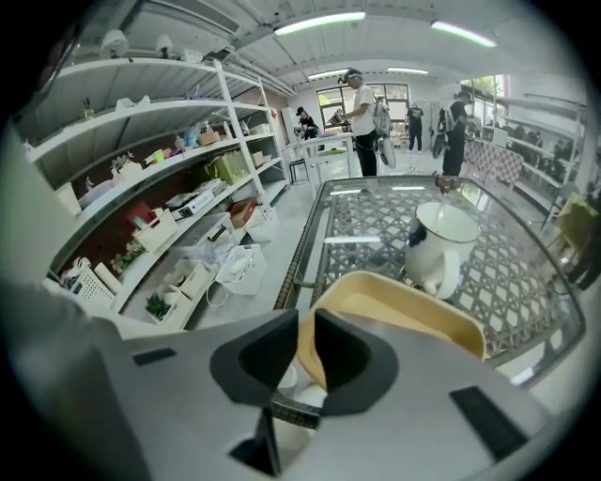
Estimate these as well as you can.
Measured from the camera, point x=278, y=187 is 234.3 cm away.
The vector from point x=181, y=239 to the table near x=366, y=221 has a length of 149.2 cm.
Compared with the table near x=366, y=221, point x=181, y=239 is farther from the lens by 75.2 cm.
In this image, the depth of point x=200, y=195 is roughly 89.6 cm.
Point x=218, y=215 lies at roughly 109.5 cm from the camera.
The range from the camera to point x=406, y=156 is 318.4 cm.
